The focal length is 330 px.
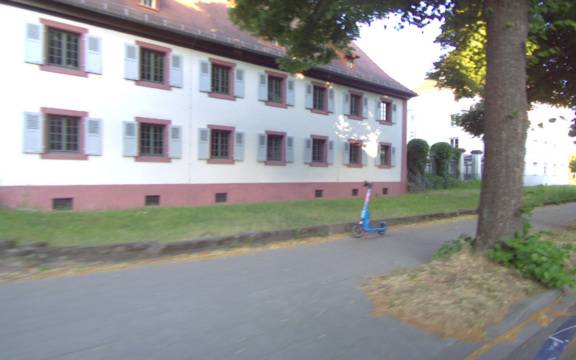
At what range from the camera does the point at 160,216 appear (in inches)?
371

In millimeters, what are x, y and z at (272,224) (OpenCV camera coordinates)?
(-378, 1036, 8056)

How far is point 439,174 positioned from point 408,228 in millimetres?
20654

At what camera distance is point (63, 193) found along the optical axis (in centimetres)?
1201

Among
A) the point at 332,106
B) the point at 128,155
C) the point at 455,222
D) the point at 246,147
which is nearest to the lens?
the point at 455,222

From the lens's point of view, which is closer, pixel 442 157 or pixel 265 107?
pixel 265 107

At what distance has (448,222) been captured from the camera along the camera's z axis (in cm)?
949

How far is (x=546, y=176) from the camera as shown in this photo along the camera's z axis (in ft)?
138

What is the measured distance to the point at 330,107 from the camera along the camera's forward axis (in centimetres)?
1951

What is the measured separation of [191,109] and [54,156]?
5.38 m

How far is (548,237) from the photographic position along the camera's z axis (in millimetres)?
7239

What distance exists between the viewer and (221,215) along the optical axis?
363 inches

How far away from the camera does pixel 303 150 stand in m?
18.4

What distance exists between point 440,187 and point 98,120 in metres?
22.9

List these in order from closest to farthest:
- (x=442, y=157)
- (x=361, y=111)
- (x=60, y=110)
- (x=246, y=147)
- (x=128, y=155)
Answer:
(x=60, y=110) < (x=128, y=155) < (x=246, y=147) < (x=361, y=111) < (x=442, y=157)

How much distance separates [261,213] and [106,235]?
4.30 m

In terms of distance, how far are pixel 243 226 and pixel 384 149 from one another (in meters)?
17.5

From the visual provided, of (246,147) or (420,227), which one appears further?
(246,147)

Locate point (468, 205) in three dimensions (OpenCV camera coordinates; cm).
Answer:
(800, 107, 1439)

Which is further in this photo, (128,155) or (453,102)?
(453,102)

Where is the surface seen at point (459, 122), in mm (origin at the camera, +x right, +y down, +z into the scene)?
(8704, -2828, 16496)

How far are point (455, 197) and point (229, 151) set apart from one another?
40.4 feet

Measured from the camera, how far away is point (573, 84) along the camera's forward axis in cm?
1235
